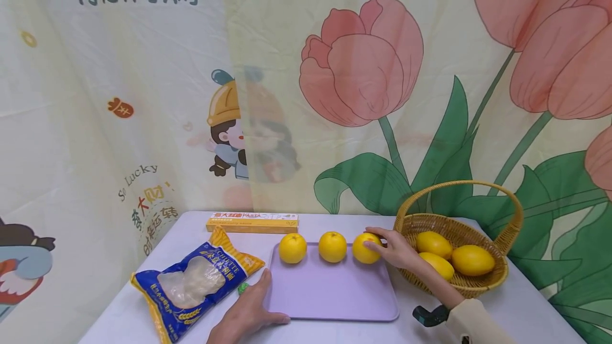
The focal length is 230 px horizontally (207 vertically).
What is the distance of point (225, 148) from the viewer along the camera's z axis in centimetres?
67.0

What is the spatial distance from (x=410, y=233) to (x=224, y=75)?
717 millimetres

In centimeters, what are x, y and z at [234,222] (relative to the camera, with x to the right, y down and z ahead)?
(-22.3, 17.2, 69.5)

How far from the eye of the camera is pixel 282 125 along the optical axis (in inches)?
24.18

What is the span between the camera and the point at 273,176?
0.715 meters

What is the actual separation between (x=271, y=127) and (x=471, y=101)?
51.8 cm

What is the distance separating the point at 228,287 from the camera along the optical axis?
0.516 metres

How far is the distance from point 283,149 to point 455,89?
1.557 feet

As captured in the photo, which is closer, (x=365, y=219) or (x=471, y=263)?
(x=471, y=263)

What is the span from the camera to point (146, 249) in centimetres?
67.7

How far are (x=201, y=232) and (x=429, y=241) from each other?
2.151 ft

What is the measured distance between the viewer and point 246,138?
64.1 centimetres

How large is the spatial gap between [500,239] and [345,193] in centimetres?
40.8

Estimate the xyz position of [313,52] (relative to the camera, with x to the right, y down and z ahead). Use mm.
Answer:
(15, -300, 507)

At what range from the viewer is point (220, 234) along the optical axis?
0.612 metres

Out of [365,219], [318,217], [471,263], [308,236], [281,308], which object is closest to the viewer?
[281,308]

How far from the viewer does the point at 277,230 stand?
2.287 feet

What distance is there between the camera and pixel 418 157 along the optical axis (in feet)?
2.199

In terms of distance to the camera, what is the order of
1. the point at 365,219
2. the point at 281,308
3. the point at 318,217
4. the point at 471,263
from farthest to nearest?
1. the point at 365,219
2. the point at 318,217
3. the point at 471,263
4. the point at 281,308

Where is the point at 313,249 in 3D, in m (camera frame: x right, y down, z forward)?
(0.019, 0.245, 0.647)

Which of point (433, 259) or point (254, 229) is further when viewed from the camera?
point (254, 229)

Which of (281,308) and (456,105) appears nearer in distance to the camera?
(281,308)

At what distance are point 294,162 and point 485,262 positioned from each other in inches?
21.76
